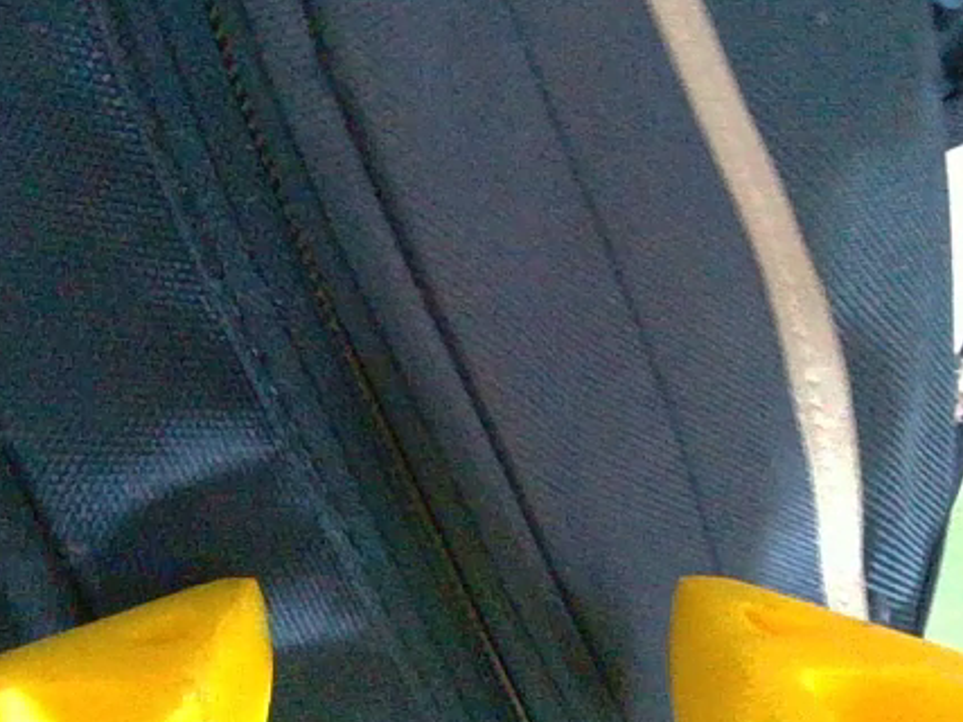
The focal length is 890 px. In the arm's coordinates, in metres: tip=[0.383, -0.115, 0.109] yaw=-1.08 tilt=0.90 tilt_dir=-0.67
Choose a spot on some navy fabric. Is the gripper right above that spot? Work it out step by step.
Navy fabric: pixel (411, 206)
Spot straight below the gripper: (411, 600)
Gap right in the picture ≈ -0.001 m
Gap up in the picture ≈ 0.044 m
Picture right, in the arm's axes = (cos(yaw), sin(yaw)) = (cos(-1.08), sin(-1.08)) = (0.471, -0.882)
Picture up, in the arm's axes = (-sin(yaw), cos(yaw)) = (0.882, 0.471)
Move = gap right · picture right + gap up · picture up = -0.001 · (0.471, -0.882) + 0.044 · (0.882, 0.471) = (0.038, 0.022) m
Goal = tip + move = (0.383, -0.115) + (0.038, 0.022) = (0.421, -0.093) m
Length of the move = √(0.038² + 0.022²) = 0.044 m
Lined up (within 0.02 m)? 0.044 ≥ 0.02, so no
